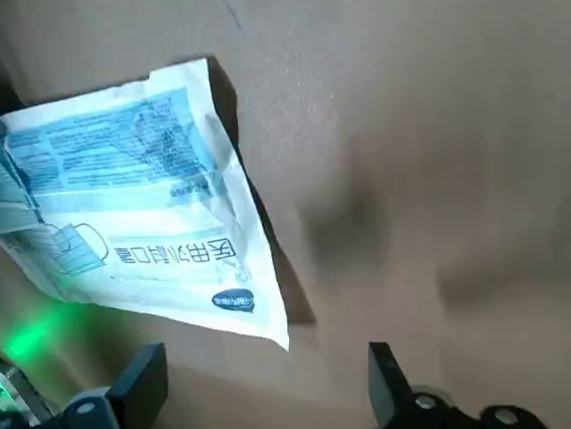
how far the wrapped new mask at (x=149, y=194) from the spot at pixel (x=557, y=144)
16.3 cm

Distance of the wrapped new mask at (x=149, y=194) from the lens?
18.8 cm

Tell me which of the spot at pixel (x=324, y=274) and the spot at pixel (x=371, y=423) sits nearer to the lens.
the spot at pixel (x=324, y=274)

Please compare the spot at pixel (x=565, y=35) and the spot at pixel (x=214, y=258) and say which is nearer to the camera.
the spot at pixel (x=565, y=35)

